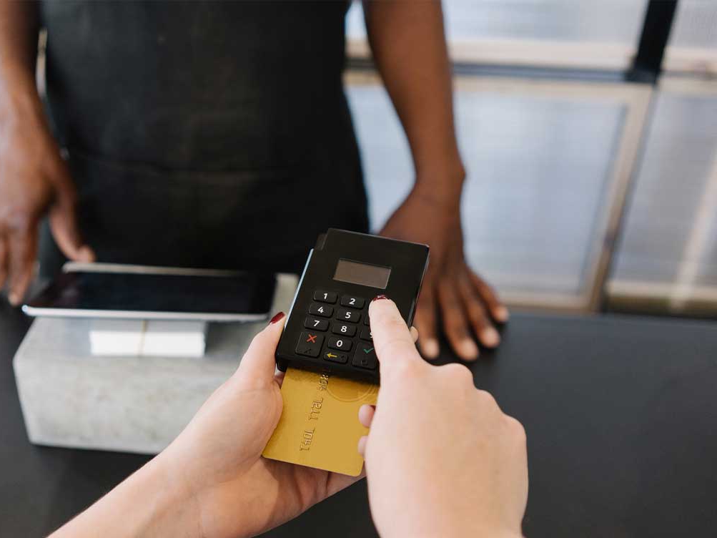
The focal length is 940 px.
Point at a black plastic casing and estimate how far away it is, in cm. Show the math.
Location: (322, 279)
Endpoints: (278, 367), (401, 241)
Apparent size = √((401 - 278)² + (367 - 241)²) = 176 px
Actual size ≈ 10.4 cm
Depth = focal length · actual size / apparent size = 940 · 10.4 / 176 = 55.5 cm
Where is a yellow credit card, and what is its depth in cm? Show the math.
Location: (321, 421)
Endpoints: (304, 466), (339, 377)
Apparent size = √((339 - 304)² + (466 - 377)²) = 96 px
Actual size ≈ 5.2 cm
Depth = focal length · actual size / apparent size = 940 · 5.2 / 96 = 50.9 cm
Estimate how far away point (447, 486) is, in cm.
46.1
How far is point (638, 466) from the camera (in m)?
0.593
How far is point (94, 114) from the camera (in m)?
0.801
